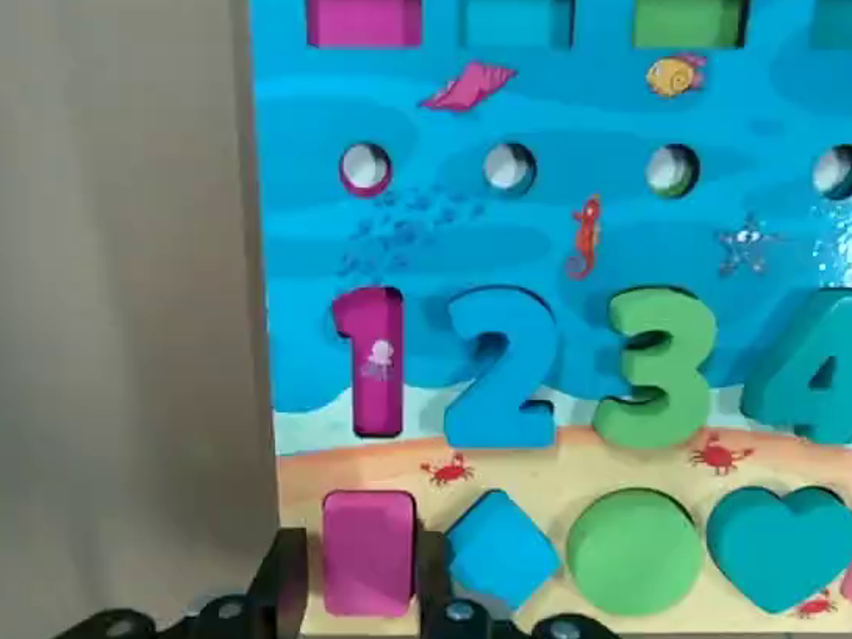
If I tell a helper to swap the pink block located at 368,527 with the printed fish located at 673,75, in which direction would they carry the printed fish across the image, right or left?
left
Which way should a wrist camera swing, left or right, to re-center its view from the pink block located at 368,527 to the printed fish?
right
Suppose the photo is turned upside down. Does the pink block located at 368,527 end up nearer the top than the printed fish?
yes
